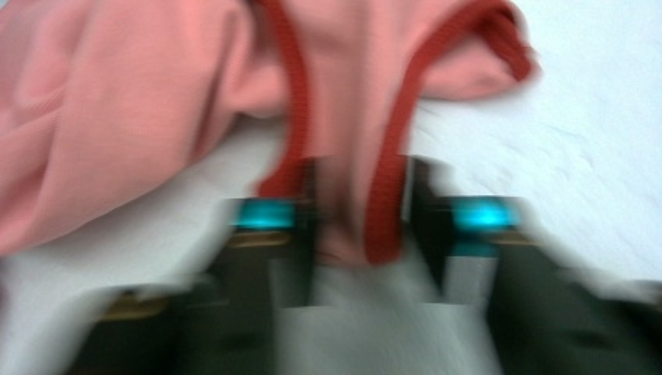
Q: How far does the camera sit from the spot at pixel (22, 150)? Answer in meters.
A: Looks like 0.104 meters.
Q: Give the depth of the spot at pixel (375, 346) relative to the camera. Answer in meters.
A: The depth is 0.097 meters.
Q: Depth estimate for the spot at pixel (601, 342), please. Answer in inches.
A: 1.9 inches from the camera.
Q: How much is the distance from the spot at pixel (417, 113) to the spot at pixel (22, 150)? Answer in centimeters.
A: Looks like 13.3 centimeters.
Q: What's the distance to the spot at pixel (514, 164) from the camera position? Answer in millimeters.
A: I'd say 121 millimeters.
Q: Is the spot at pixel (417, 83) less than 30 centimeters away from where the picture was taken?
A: yes
